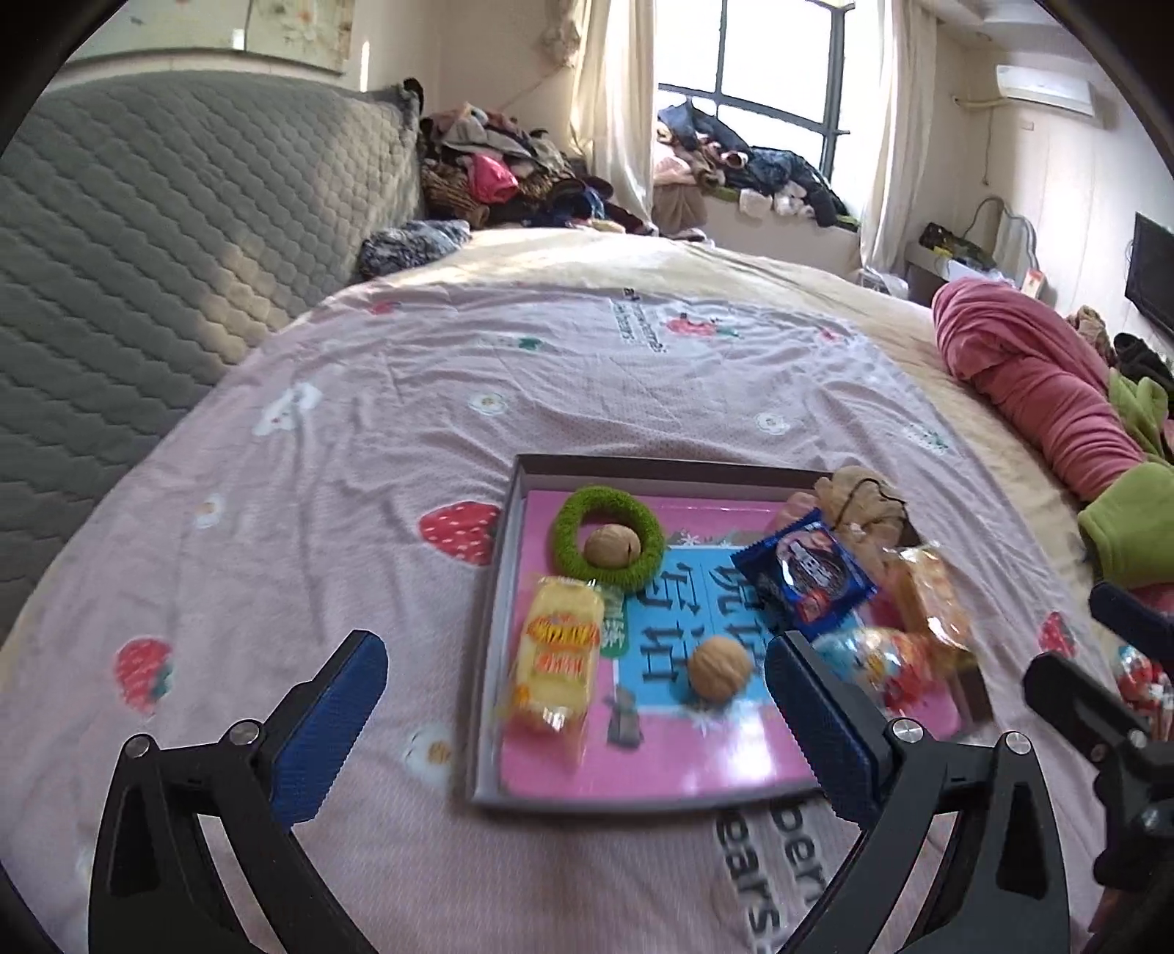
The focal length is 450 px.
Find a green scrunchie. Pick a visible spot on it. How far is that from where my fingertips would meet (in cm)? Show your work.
Where the fingertips would meet: at (579, 621), depth ≈ 13.1 cm
Green scrunchie: at (588, 501), depth ≈ 29.8 cm
Ahead = object depth − fingertip depth = 29.8 − 13.1 = 16.7 cm
Right of the fingertips ≈ 0.6 cm
Down from the fingertips ≈ -3.6 cm
Straight-line distance = √(ahead² + right² + down²) = √(16.7² + 0.6² + (-3.6)²) = 17.1 cm
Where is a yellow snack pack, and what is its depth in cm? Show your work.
Position in the image: (556, 660)
Edges: (516, 653), (595, 669)
Apparent size = √((595 − 516)² + (669 − 653)²) = 81 px
Physical size ≈ 3.9 cm
Depth = focal length × physical size / apparent size = 450 × 3.9 / 81 = 21.7 cm
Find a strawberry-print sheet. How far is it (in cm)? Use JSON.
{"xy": [332, 492], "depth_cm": 31.6}
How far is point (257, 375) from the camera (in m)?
0.430
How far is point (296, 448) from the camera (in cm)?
35.1
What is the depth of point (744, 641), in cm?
24.8
